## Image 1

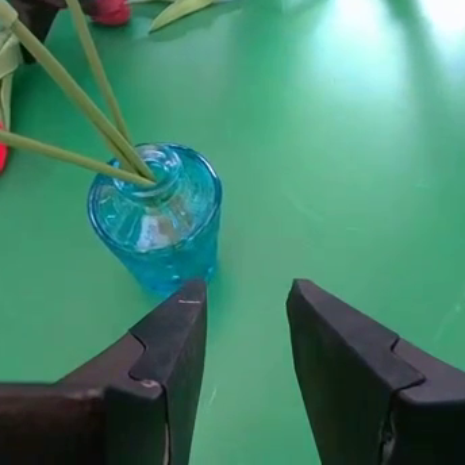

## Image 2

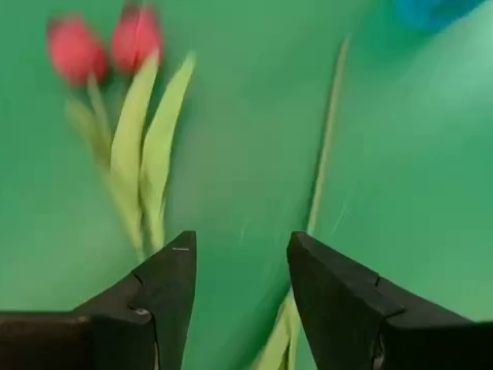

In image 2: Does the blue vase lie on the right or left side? right
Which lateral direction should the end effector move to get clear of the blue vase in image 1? right
